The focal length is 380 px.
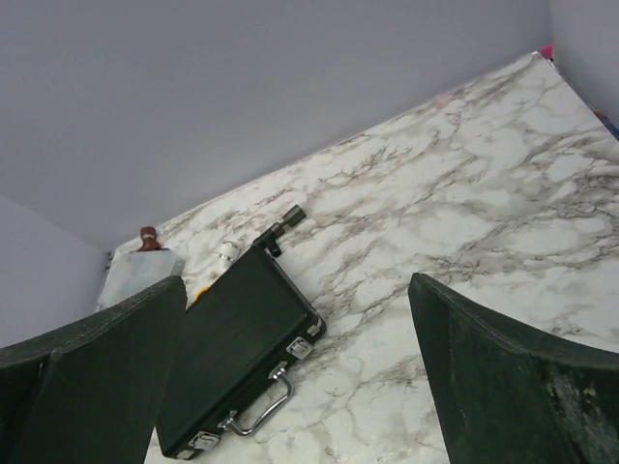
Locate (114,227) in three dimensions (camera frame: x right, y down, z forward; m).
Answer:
(-0.537, -0.017, 1.026)

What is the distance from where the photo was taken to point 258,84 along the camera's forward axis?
722mm

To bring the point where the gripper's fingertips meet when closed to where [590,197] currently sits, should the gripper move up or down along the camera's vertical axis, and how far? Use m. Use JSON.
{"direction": "up", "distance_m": 0.068}

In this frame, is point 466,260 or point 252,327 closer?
point 466,260

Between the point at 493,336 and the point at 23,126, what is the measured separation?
95.6 centimetres

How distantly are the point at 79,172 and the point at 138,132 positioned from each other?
19.9cm

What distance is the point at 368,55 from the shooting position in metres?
0.690

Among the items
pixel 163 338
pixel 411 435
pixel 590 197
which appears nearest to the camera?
pixel 163 338

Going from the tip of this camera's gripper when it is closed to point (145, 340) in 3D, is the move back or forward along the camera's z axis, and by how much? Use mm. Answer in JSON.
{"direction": "back", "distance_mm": 34}

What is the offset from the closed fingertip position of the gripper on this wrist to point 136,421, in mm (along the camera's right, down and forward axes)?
(-44, 34, -41)

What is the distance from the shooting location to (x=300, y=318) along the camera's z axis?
0.548 m

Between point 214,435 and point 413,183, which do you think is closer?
point 214,435

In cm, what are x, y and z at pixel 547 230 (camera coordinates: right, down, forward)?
(31.6, -0.5, 50.5)

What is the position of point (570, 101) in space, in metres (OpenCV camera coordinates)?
(0.410, -0.212, 0.596)

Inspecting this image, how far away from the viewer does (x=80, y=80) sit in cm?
69.5

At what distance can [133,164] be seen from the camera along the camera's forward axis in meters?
0.860

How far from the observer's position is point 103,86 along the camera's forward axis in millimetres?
705

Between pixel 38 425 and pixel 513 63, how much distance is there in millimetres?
843

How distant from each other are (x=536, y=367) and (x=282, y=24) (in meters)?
0.691

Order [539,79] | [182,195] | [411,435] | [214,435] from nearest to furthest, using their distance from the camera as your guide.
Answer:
[411,435] < [214,435] < [539,79] < [182,195]

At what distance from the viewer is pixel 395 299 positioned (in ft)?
1.843

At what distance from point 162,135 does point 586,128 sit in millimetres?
768

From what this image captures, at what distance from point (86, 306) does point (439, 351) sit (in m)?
1.090

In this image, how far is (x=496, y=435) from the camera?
3.19 inches

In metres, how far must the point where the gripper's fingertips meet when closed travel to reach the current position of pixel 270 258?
0.520

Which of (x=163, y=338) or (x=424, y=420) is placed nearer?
(x=163, y=338)

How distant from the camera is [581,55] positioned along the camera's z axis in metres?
0.598
